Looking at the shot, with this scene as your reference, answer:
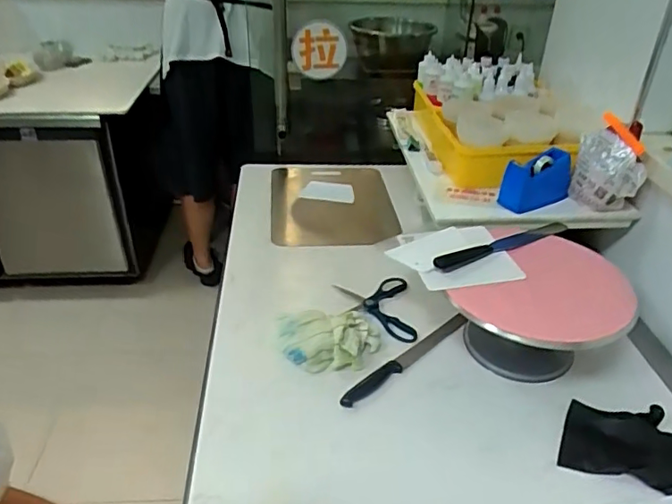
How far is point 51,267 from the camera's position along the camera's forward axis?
2241 mm

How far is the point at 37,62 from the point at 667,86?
2.380 m

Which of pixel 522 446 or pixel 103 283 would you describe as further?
pixel 103 283

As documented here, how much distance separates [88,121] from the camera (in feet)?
6.243

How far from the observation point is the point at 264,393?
81.2 cm

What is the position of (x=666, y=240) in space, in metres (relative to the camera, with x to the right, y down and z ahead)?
(0.577, -0.020, 0.942)

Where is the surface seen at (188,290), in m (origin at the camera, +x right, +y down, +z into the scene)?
(-0.612, 0.161, 2.247)

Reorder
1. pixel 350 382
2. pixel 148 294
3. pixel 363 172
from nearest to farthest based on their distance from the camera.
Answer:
pixel 350 382 < pixel 363 172 < pixel 148 294

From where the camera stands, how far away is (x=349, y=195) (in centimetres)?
135.1

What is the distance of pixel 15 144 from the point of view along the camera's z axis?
1.918m

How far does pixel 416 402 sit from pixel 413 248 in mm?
240

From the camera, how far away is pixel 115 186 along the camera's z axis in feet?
7.076

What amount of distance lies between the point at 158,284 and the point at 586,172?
179.9 centimetres

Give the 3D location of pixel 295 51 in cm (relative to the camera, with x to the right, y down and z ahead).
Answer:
(-11.1, -55.1, 148.7)

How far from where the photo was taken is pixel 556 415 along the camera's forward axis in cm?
77.4

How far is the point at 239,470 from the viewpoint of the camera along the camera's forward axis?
0.717m

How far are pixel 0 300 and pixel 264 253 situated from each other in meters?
1.681

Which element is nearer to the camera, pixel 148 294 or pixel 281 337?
pixel 281 337

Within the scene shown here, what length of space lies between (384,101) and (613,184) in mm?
1668

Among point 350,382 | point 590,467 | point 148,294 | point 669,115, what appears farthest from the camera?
point 148,294

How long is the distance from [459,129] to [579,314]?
0.404 meters

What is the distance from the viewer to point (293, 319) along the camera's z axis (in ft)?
2.938
